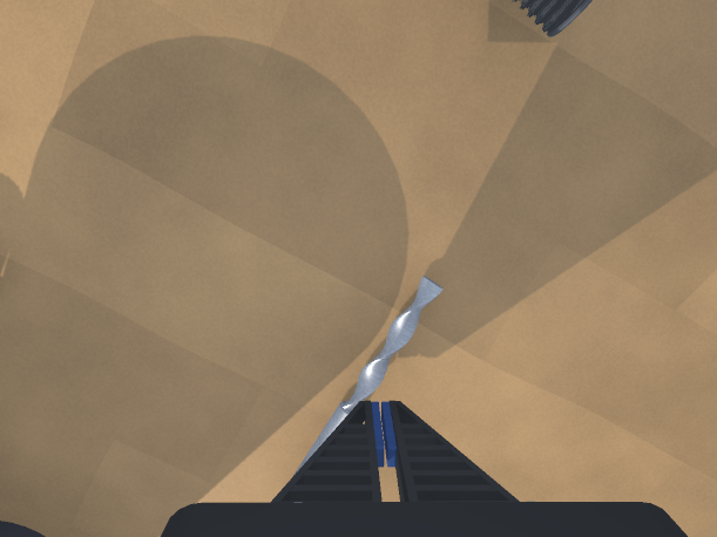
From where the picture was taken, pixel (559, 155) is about 13 cm away.
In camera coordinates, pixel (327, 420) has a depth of 15 cm.
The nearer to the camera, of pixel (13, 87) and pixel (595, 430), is pixel (13, 87).
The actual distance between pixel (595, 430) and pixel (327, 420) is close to 9 cm.
